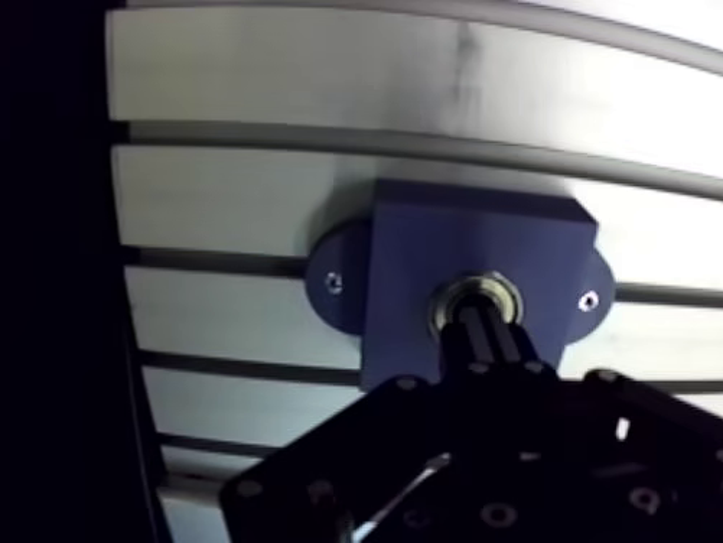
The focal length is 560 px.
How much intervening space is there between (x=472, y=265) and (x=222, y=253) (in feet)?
0.320

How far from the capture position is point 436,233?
0.578 feet

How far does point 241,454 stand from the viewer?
10.20 inches

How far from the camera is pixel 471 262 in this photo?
181 millimetres

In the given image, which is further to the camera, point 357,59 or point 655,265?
point 655,265

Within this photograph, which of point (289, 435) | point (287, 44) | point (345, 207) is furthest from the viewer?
point (289, 435)

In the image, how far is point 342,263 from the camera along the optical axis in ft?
0.649

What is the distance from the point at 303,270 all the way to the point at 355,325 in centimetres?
3.1

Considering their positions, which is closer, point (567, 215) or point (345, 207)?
point (567, 215)

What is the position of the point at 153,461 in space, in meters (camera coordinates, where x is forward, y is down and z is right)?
(0.254, 0.095, -0.105)

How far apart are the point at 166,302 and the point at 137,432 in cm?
7.1

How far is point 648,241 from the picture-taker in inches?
7.88

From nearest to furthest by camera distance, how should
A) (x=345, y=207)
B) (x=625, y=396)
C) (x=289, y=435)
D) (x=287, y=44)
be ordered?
(x=625, y=396) → (x=287, y=44) → (x=345, y=207) → (x=289, y=435)

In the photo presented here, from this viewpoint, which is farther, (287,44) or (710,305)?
(710,305)

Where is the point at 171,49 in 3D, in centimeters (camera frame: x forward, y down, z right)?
(17.2, -7.6, -6.6)

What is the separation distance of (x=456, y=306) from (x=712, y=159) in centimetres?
12.0

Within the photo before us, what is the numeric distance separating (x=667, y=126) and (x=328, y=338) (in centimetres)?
15.8

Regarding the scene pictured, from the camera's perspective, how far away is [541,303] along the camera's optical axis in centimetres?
18.6

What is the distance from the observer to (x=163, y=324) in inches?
8.80

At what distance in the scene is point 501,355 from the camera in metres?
0.144

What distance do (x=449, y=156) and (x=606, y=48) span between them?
7.0 cm

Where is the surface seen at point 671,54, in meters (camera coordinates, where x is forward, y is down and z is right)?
(0.171, -0.081, 0.114)

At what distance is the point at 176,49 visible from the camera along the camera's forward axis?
172 mm
